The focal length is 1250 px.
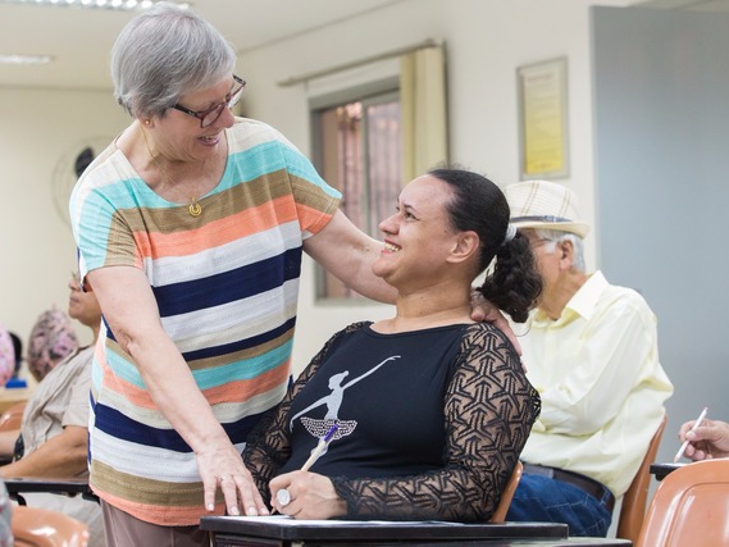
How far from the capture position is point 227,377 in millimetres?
2149

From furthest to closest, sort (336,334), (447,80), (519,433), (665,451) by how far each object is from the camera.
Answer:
(447,80) → (665,451) → (336,334) → (519,433)

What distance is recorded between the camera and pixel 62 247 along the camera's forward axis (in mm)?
9905

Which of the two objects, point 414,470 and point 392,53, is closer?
point 414,470

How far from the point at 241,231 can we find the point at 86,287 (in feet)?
0.93

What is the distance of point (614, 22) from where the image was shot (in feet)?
17.3

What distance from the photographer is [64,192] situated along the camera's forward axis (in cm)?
986

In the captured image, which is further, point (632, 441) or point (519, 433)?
point (632, 441)

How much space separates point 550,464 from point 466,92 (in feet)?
12.4

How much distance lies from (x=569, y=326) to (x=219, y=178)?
1.46 m

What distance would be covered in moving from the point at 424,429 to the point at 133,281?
0.52 meters

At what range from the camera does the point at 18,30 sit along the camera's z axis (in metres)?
7.68

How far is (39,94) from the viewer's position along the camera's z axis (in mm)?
9778

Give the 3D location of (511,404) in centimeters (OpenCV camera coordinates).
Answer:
(23, 21, 197)

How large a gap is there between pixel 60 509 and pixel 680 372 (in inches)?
117

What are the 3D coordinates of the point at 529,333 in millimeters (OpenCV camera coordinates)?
(455, 166, 3444)

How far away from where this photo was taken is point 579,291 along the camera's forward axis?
131 inches

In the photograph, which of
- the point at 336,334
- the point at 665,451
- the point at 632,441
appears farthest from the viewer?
the point at 665,451

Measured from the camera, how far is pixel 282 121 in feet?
27.4

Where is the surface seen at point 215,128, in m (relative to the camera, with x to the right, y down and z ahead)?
(-0.24, -0.23, 2.02)

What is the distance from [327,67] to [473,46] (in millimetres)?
1502

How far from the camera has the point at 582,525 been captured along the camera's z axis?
9.60 feet

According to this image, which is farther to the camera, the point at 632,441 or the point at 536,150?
the point at 536,150
